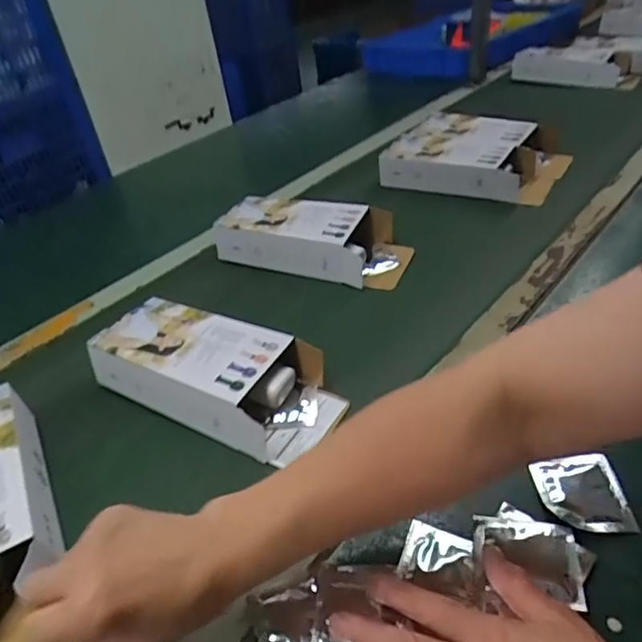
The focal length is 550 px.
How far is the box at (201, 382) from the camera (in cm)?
56.3
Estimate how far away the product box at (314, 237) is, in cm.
77.5
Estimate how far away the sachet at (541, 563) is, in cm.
39.8
